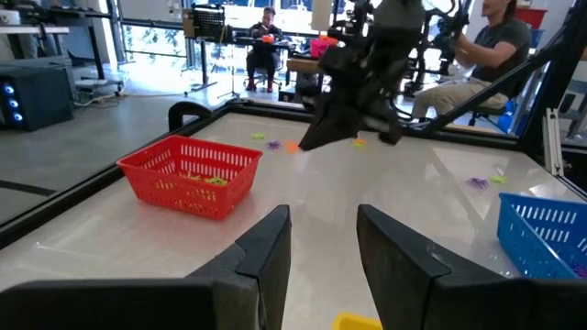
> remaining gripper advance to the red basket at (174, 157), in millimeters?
319 mm.
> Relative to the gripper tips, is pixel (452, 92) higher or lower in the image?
Higher.
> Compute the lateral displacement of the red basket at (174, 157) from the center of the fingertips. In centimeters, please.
Left 19.1 cm.
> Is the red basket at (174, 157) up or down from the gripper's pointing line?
Down.
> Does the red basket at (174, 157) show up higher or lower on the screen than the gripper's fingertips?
Higher.
